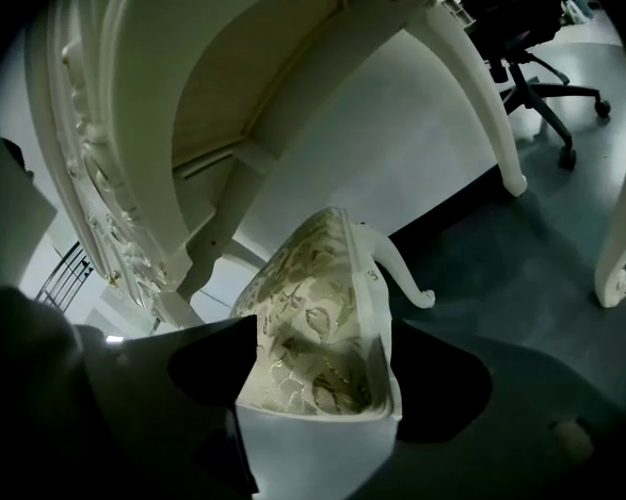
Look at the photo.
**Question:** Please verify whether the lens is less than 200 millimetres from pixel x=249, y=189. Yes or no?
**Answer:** no

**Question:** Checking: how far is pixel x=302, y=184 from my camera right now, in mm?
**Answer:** ~473 millimetres

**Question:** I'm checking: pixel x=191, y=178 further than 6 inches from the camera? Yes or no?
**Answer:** yes

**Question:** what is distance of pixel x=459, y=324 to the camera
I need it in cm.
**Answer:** ~30.8 centimetres

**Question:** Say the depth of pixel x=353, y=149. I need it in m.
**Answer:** ~0.375 metres

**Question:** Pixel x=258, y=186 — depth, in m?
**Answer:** ~0.381 metres

